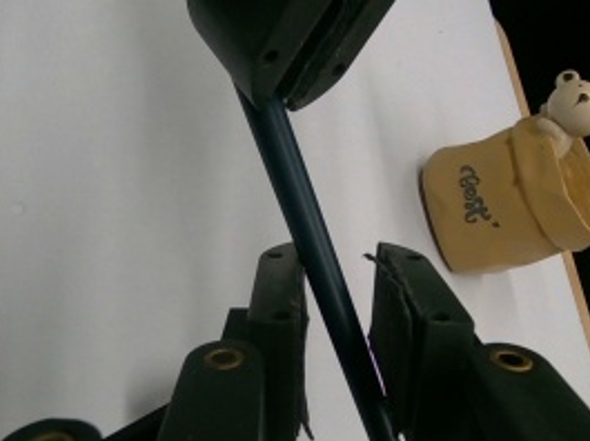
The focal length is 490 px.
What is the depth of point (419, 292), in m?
0.079
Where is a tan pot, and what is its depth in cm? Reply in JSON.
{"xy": [515, 206], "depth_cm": 24.6}
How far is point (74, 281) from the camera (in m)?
0.138
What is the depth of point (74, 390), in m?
0.130
